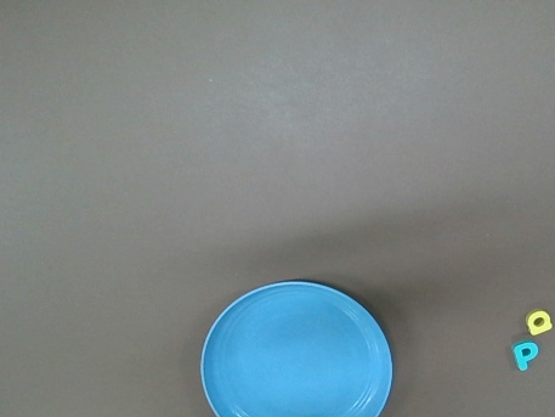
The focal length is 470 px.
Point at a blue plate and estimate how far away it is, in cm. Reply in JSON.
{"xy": [296, 360], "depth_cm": 50.4}
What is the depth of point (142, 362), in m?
0.508
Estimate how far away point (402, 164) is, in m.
0.461
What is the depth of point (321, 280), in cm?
48.9
